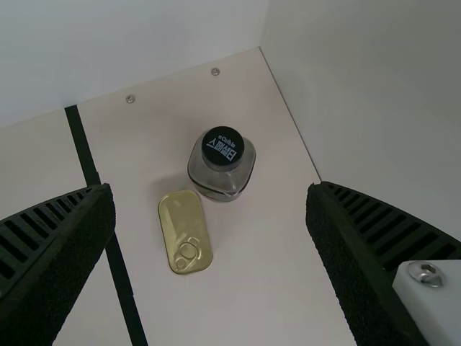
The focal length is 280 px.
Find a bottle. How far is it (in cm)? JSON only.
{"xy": [223, 156], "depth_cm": 25.1}
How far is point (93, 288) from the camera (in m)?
0.37
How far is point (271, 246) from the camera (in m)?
0.39
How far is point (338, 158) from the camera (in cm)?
35.8
